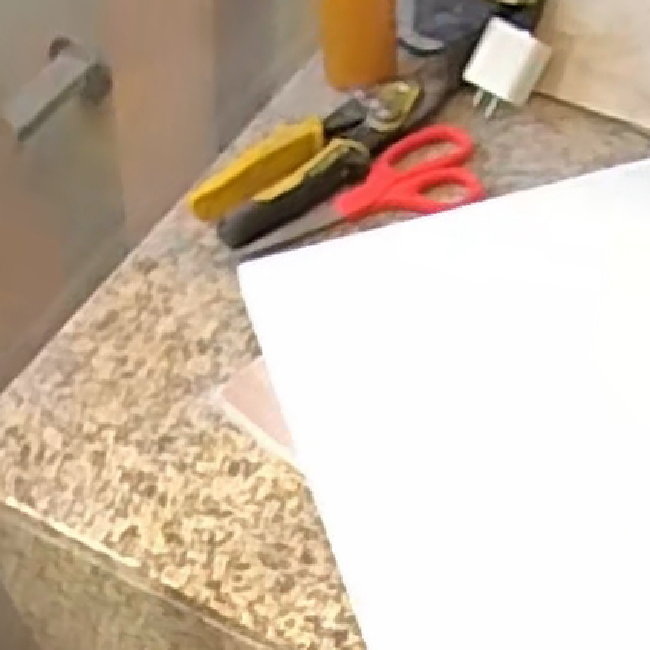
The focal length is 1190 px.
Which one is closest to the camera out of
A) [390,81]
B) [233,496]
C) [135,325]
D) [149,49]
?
[233,496]

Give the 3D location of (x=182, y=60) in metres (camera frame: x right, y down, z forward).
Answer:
(-0.108, -0.201, 0.939)

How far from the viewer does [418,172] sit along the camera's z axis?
29.70 inches

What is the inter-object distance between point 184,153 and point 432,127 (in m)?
0.260

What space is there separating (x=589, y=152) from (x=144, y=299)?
0.306 meters

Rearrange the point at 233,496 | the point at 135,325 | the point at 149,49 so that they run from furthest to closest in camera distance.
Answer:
the point at 149,49, the point at 135,325, the point at 233,496

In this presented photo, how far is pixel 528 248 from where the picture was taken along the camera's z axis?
0.687 metres

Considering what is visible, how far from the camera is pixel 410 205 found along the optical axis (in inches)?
29.19

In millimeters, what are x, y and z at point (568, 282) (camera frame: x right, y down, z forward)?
(139, -24, 678)

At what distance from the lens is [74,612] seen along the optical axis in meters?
0.710

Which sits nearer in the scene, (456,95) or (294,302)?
(294,302)

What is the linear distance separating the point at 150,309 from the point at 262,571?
0.189 meters

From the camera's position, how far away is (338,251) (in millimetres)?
685

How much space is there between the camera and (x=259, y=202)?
0.735 m

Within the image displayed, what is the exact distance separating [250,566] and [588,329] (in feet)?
0.769

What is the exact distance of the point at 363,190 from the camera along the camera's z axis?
746 mm

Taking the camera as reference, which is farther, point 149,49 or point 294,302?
point 149,49

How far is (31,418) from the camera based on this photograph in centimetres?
65.3

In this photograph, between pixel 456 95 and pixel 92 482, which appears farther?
pixel 456 95

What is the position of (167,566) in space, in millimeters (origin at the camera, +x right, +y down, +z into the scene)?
(-79, 120, 587)

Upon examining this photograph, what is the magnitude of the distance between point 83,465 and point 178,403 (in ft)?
0.204

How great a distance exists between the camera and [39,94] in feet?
4.230

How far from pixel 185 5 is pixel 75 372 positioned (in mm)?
361
